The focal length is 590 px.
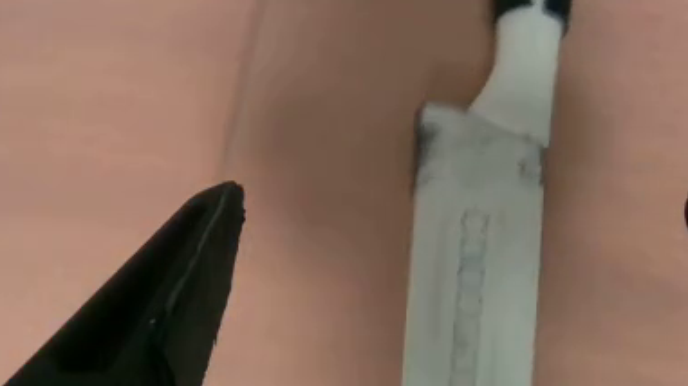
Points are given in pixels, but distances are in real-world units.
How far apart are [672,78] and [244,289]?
187 millimetres

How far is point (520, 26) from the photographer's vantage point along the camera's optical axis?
219 mm

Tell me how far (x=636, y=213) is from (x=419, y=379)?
10.3 cm

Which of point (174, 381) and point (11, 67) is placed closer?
point (174, 381)

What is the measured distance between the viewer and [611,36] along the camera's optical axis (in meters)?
0.23

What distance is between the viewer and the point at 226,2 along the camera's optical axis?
0.25 metres

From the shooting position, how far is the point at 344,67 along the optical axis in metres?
0.24

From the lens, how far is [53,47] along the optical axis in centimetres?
25.4

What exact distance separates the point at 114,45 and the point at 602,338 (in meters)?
0.22

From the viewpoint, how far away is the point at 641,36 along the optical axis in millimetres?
231

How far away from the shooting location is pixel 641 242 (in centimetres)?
21.0

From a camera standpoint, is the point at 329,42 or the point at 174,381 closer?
the point at 174,381

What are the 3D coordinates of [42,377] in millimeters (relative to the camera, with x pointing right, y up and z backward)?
(-36, -23, -77)

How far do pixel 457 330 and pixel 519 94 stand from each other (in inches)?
3.50

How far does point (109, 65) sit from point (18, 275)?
86 millimetres

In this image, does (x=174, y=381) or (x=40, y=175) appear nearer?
(x=174, y=381)

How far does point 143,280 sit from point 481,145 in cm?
14.6

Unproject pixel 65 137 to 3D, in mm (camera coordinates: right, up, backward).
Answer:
(-105, 21, -243)

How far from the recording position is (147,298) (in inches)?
3.66

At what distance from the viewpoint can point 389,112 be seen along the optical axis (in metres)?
0.23

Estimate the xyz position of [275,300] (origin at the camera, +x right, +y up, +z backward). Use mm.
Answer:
(-24, -39, -219)
